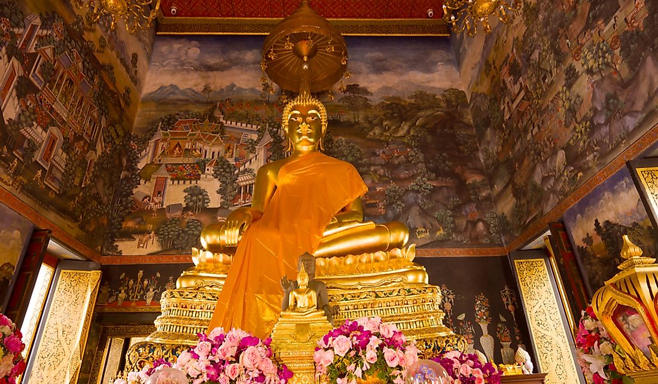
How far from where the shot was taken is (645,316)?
260cm

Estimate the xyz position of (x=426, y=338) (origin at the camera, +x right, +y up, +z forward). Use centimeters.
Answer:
(69, -104, 291)

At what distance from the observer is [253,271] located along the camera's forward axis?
3.20 m

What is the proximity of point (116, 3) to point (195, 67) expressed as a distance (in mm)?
2877

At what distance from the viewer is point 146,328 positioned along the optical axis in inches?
204

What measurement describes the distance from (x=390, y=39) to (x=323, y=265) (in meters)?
5.59

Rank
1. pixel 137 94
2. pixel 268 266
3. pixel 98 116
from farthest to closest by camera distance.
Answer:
1. pixel 137 94
2. pixel 98 116
3. pixel 268 266

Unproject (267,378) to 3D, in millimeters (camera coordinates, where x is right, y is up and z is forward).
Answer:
(-337, -1024, 2260)

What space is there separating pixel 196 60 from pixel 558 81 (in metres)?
5.84

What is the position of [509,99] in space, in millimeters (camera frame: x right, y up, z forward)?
(2544, 1299, 5781)

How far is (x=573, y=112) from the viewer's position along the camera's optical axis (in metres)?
4.39

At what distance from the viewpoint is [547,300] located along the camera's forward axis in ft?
16.7

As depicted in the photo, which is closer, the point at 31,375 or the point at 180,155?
the point at 31,375

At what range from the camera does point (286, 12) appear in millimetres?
7988

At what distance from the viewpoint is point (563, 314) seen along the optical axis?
494 cm

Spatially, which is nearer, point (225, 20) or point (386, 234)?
point (386, 234)

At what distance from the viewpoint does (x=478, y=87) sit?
6684 millimetres

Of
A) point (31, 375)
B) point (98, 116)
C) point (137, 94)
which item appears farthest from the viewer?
point (137, 94)

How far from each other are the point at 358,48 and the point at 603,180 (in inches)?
198

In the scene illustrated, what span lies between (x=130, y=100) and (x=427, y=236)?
16.8 ft

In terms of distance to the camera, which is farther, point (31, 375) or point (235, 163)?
point (235, 163)

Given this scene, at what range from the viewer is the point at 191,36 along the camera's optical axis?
305 inches

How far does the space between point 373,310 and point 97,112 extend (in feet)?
15.7
